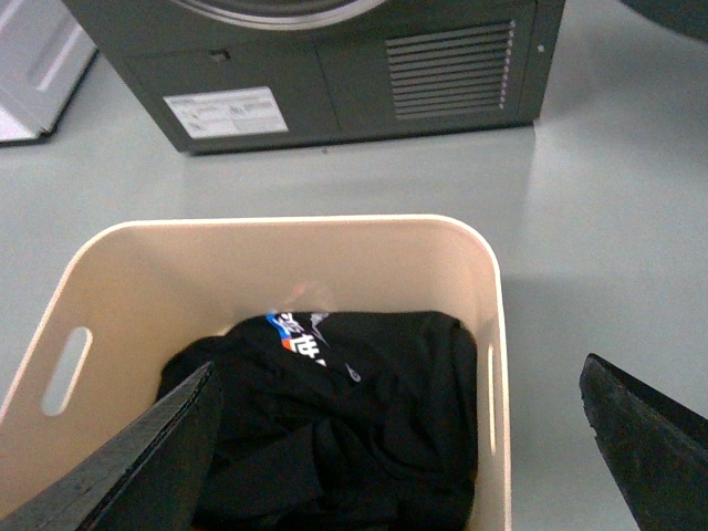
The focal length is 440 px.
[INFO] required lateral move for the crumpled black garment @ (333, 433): left
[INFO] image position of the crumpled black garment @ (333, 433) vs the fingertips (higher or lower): lower
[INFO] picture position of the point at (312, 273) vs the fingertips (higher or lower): higher
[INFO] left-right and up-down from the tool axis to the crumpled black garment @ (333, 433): left by 2.8 cm, down by 27.1 cm
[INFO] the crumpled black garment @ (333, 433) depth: 41.5 cm
